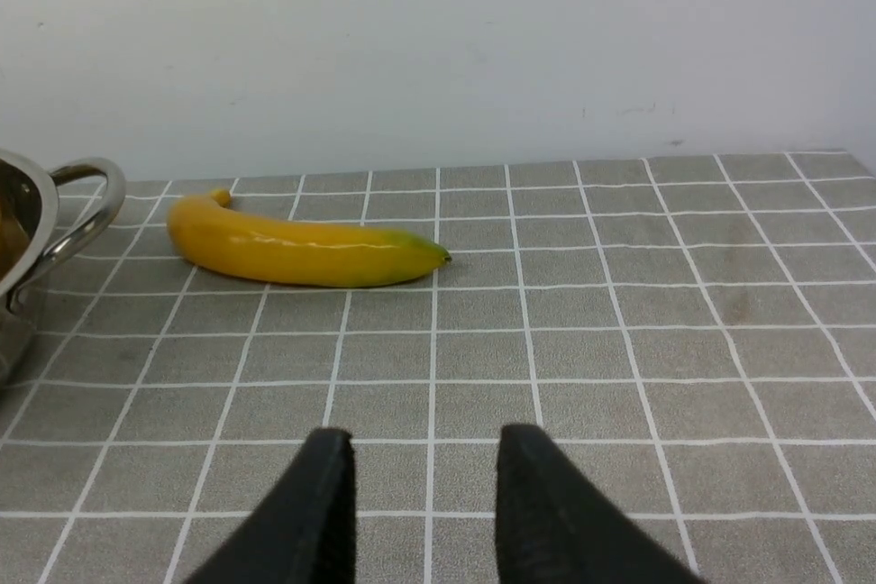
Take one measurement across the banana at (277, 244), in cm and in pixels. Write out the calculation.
Actual span ≈ 16.0 cm
Endpoints: (168, 219), (420, 277)
Span in the image = √((420 − 168)² + (277 − 219)²) = 259 px
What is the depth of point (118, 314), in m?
0.449
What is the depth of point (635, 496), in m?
0.317
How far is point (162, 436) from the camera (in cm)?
36.2
